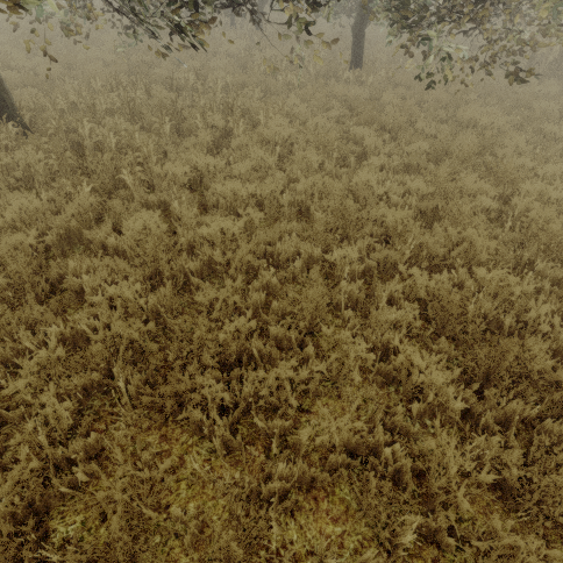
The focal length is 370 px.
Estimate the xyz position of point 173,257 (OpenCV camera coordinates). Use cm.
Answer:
(-132, -29, 461)

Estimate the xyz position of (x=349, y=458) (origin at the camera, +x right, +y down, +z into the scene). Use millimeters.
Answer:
(552, 1432, 2994)

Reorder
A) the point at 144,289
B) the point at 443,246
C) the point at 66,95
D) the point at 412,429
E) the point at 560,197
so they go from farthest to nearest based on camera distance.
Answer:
1. the point at 66,95
2. the point at 560,197
3. the point at 443,246
4. the point at 144,289
5. the point at 412,429

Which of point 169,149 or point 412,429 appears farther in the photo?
point 169,149

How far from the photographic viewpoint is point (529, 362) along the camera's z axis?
11.4 feet

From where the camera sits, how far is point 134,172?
6.26 m

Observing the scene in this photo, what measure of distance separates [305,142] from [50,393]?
6172mm

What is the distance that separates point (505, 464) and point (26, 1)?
6949mm

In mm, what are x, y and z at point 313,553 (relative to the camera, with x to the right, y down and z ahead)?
(233, 1957, 2682)

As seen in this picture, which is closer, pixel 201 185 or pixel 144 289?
pixel 144 289

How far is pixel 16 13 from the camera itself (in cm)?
360

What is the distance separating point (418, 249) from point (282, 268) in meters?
1.82

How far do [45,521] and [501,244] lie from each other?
18.3 ft

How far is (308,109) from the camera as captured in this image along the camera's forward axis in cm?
902

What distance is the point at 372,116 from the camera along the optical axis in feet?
27.0

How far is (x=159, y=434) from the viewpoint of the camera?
3304 mm

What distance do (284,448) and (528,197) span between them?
5.71 m

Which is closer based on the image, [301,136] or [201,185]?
[201,185]

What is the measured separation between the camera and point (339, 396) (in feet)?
12.0

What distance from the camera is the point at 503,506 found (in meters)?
2.86

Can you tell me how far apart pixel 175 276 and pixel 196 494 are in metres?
2.44

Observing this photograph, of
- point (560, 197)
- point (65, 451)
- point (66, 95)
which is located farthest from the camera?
point (66, 95)

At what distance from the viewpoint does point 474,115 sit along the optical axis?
8664 mm
